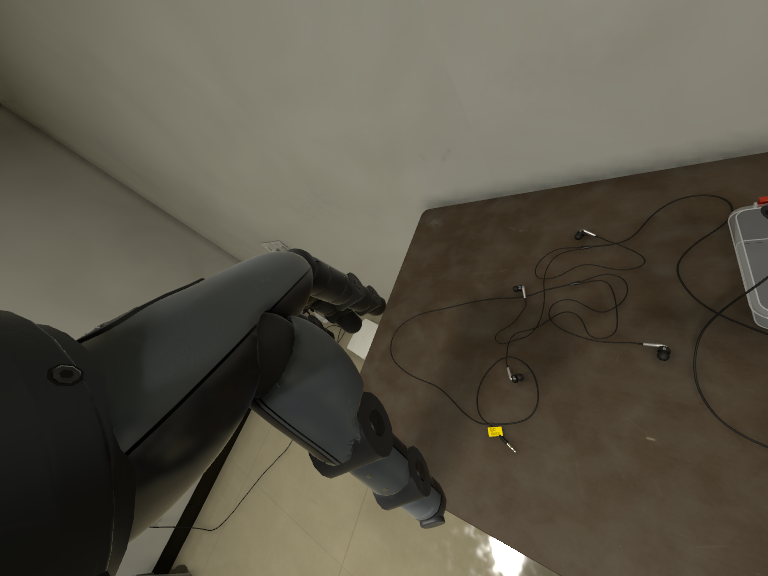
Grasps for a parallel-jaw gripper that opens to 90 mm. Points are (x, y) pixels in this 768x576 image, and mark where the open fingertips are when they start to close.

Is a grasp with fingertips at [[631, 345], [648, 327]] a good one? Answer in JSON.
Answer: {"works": false, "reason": "slips"}

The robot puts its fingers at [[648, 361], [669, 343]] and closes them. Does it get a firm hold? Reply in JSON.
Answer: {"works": true}

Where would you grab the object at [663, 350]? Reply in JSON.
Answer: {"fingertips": [[643, 361], [664, 339]]}

